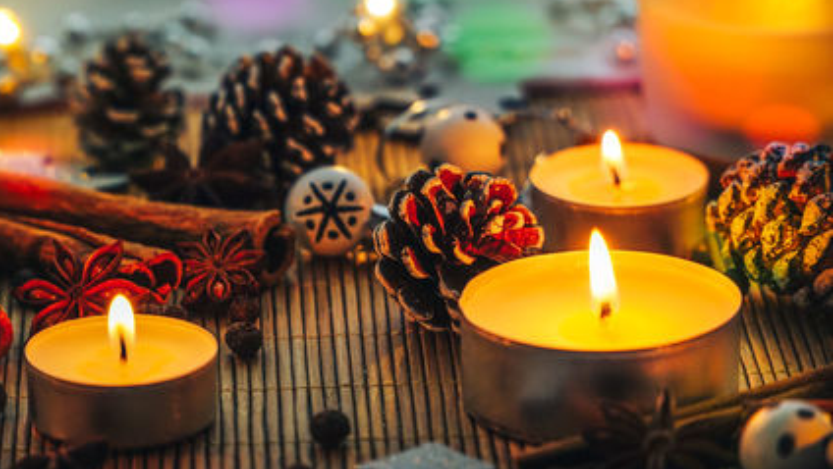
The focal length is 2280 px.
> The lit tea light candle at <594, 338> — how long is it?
about 5.8 cm
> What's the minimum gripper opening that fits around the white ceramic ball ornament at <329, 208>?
about 2.1 cm
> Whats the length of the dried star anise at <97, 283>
about 3.7 cm
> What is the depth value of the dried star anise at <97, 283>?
about 50.9 cm
